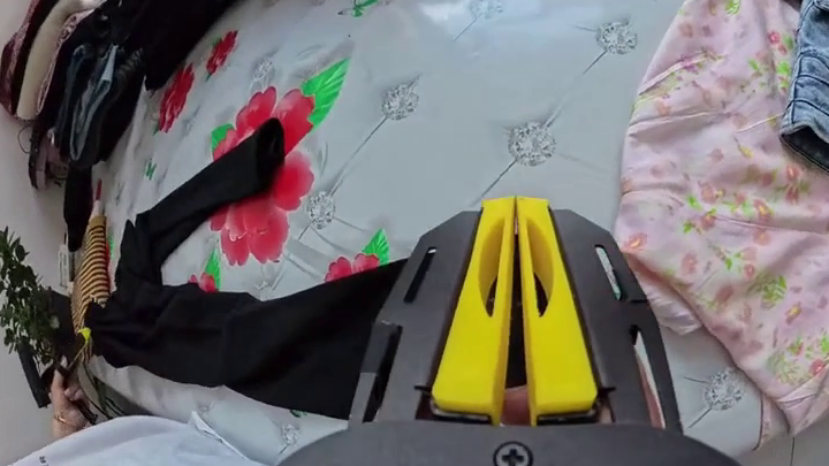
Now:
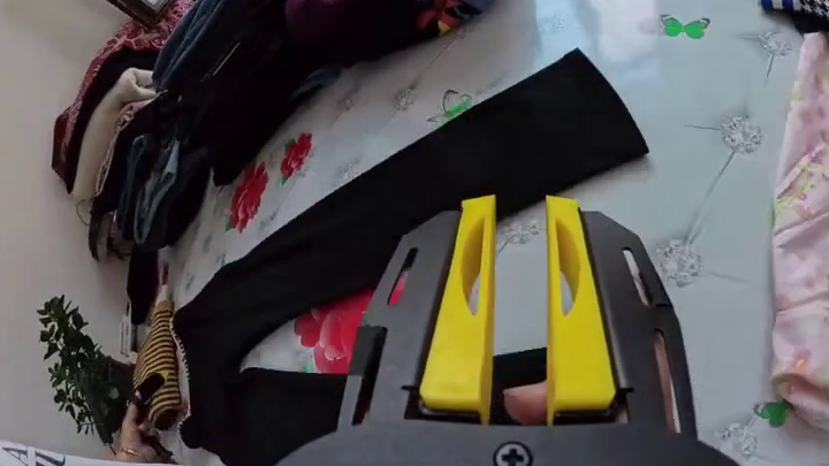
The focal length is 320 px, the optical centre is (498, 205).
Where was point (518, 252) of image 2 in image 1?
[395, 127]
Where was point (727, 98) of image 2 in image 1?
[612, 6]
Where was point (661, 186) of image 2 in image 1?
[529, 75]
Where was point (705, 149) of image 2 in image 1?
[578, 46]
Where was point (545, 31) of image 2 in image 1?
out of view
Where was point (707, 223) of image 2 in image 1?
[566, 110]
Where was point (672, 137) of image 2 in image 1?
[550, 33]
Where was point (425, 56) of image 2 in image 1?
out of view
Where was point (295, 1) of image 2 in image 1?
out of view
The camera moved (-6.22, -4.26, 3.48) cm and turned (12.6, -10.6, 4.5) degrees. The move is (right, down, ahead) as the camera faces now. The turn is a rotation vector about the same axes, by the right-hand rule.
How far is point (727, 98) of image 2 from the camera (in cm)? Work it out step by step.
Same point in image 1: (612, 6)
Lens distortion: too large to triangulate
Estimated depth ≈ 23.9 cm
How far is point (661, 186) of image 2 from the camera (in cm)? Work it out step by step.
Same point in image 1: (529, 75)
Lens distortion: too large to triangulate
Estimated depth ≈ 24.1 cm
